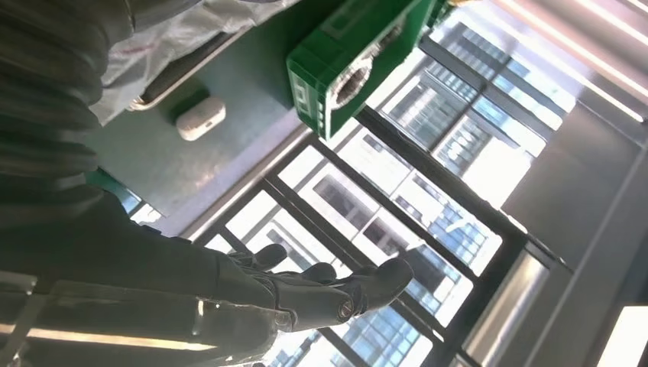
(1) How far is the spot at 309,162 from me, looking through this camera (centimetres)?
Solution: Around 315.8 centimetres.
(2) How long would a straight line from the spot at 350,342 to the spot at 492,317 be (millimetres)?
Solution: Around 1144 millimetres.
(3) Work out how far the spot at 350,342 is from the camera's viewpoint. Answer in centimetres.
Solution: Around 257.0 centimetres.
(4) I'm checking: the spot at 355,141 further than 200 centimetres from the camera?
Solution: Yep.
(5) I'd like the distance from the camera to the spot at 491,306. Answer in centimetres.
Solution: Around 261.4 centimetres.
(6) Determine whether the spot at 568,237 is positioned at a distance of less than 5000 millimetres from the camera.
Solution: Yep.
